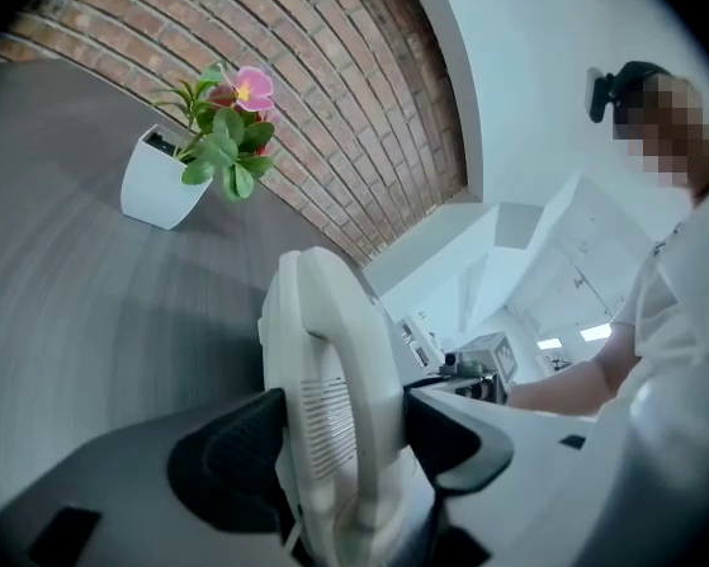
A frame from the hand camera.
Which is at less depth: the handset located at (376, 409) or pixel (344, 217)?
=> Of the handset located at (376, 409) and pixel (344, 217), the camera is closer to the handset located at (376, 409).
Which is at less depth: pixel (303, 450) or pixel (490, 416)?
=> Of pixel (303, 450) and pixel (490, 416), the camera is closer to pixel (490, 416).
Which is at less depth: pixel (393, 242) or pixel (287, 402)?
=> Of pixel (393, 242) and pixel (287, 402), the camera is closer to pixel (287, 402).
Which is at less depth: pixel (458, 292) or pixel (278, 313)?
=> Of pixel (458, 292) and pixel (278, 313), the camera is closer to pixel (278, 313).
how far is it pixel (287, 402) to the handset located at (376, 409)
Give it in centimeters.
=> Pixel (287, 402) and the handset located at (376, 409) sit about 5.0 centimeters from each other.
